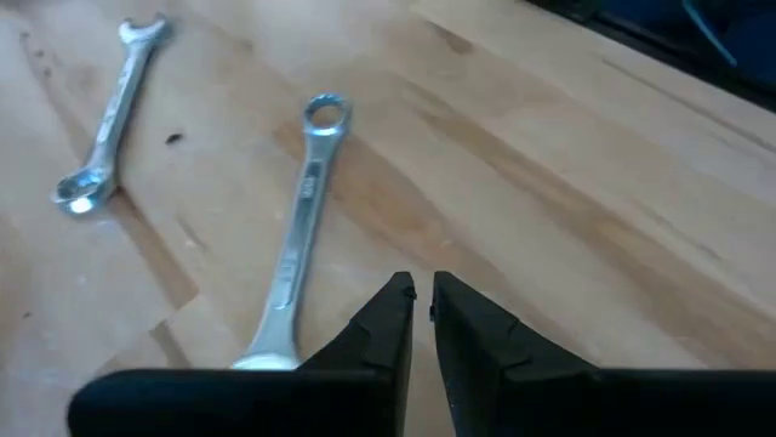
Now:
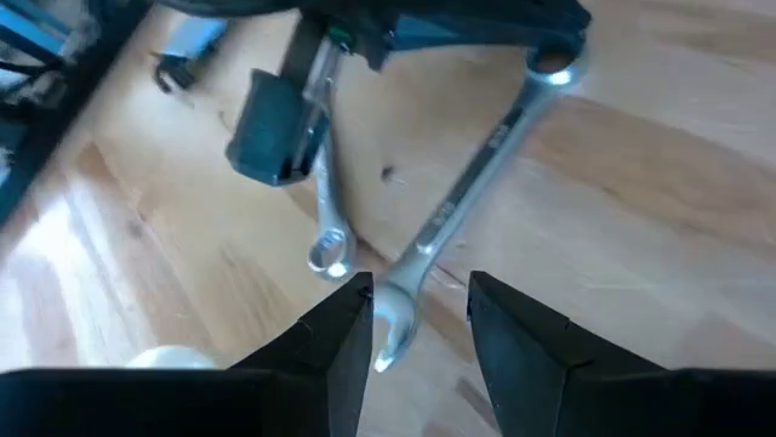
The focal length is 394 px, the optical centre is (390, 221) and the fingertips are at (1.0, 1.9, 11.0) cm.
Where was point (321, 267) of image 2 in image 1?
[63, 199]
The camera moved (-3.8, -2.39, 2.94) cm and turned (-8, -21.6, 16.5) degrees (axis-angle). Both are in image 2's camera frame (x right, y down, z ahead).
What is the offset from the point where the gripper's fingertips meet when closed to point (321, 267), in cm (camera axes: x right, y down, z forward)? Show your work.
Match in image 1: (63, 199)
Lens distortion: small
With the camera's turn undone = (63, 199) rotated by (8, 21.6, -16.5) degrees = (258, 211)
Shift in x = 258 - 321 = -63 px
Pixels from centre = 258 - 390 = -132 px
Depth = (focal length × move right - pixels from centre × move ahead) / shift = (394 × (-3.8) - (-132) × 2.94) / (-63) = (-1497.2 - (-388.08)) / (-63) = -1109.12 / (-63) = 17.6 cm
Right of the camera = (x - centre x) × depth / focal length = (321 - 390) × 17.6 / 394 = -3.1 cm
Down from the camera = (y - centre y) × depth / focal length = (267 - 221) × 17.6 / 394 = 2.1 cm
Offset = (right, down, depth) - fingertips = (-3.1, 2.1, 17.6) - (1.0, 1.9, 11.0) = (-4.1, 0.2, 6.6) cm
Between the fingers? no
